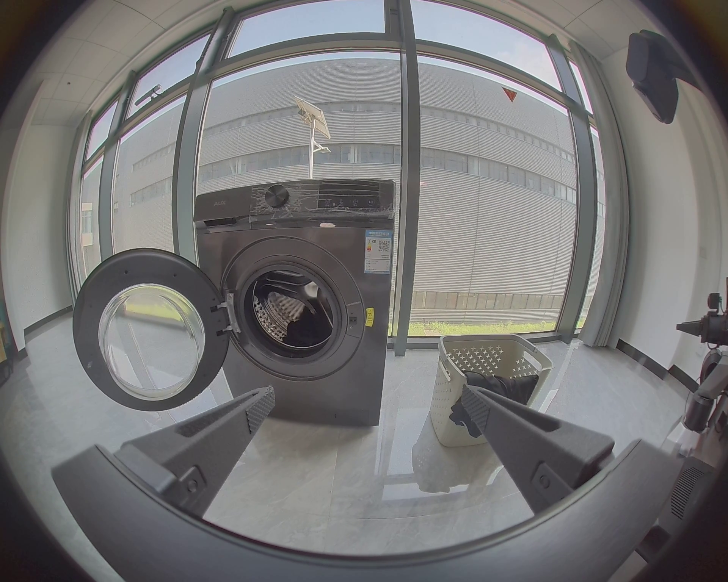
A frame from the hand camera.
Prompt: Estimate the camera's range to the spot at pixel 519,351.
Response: about 64.7 centimetres

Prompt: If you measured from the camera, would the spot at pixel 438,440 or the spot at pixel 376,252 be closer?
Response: the spot at pixel 376,252

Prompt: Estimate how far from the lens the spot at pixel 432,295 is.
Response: about 120.3 centimetres

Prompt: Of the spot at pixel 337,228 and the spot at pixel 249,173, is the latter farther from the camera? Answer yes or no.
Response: yes

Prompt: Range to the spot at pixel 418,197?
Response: about 92.9 centimetres

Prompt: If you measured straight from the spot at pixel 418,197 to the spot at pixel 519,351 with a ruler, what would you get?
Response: about 84.9 centimetres

